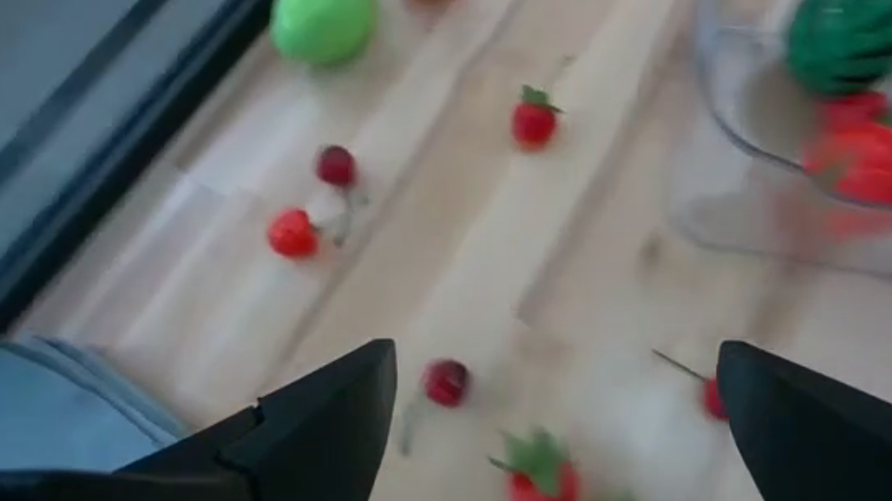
How much space is there between your fingertips and the strawberry at (544,477)?
[1] 0.13 m
[2] 0.09 m
[3] 0.06 m
Answer: [1] 0.13 m
In the camera's picture, would you move the gripper up or down to point at the red berry at (446,380)?
[1] up
[2] down
Answer: [2] down
How far away along the pointing direction is the red berry at (446,380) from the gripper fingertips?
[1] 0.12 m
[2] 0.06 m
Answer: [1] 0.12 m
Robot, how far are your fingertips from the grey cloth at (69,419)?
[1] 0.09 m
[2] 0.26 m
[3] 0.06 m
[4] 0.16 m
Answer: [2] 0.26 m
How far do the fingertips need to slide left or right to match up with the red berry at (446,380)?
[1] 0.04 m left
[2] 0.04 m right
Answer: [1] 0.04 m left
